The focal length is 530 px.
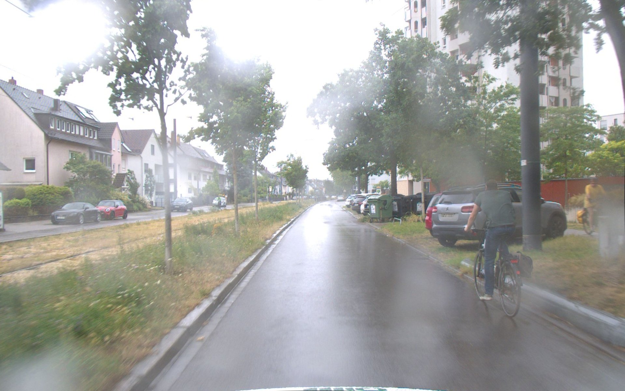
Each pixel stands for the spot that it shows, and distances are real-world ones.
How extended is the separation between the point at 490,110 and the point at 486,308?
112ft

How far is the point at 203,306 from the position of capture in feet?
22.5

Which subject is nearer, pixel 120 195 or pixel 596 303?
pixel 596 303

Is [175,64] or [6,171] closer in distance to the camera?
[175,64]

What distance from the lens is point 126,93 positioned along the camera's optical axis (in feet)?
26.9

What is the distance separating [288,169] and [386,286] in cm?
4979

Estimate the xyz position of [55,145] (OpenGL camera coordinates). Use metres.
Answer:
(-24.35, 4.15, -48.86)

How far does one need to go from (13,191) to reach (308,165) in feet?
105

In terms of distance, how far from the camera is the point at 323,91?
32.0 metres

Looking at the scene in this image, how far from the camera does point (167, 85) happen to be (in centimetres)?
901

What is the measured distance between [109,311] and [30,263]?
939cm

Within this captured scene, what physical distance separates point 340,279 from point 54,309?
5.24m

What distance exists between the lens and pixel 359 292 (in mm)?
8202

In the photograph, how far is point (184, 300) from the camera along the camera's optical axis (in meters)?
6.91

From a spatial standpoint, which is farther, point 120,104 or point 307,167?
point 307,167

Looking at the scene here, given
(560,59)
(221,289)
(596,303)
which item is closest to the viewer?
(596,303)

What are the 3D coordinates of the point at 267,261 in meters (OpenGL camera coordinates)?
(-1.16, -1.52, -12.05)

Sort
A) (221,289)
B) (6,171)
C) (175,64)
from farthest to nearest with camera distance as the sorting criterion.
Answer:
(6,171) → (175,64) → (221,289)

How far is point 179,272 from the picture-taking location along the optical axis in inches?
357

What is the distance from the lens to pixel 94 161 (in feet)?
160

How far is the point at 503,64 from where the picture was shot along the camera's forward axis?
9952mm

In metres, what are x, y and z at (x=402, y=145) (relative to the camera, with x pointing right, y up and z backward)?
(3.75, 1.99, -23.17)

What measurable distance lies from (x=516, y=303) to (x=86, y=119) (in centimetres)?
6299
